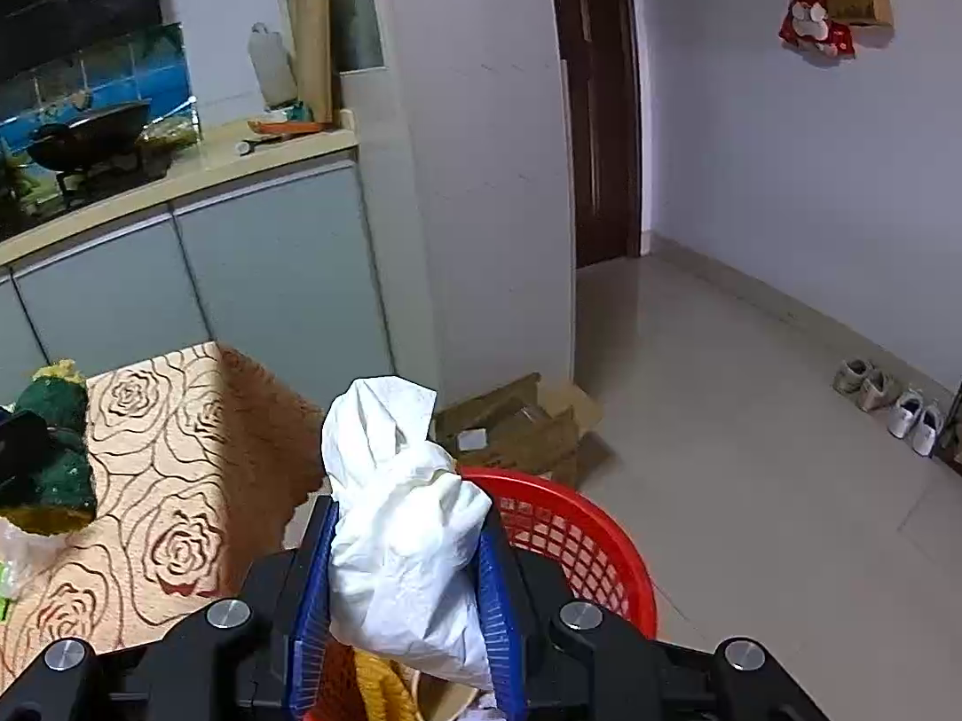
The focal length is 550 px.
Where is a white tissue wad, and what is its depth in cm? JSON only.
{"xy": [407, 524], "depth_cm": 10.0}
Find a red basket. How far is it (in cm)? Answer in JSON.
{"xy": [550, 520], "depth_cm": 32.5}
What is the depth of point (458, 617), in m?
0.10
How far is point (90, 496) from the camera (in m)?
0.16
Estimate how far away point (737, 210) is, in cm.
167.7
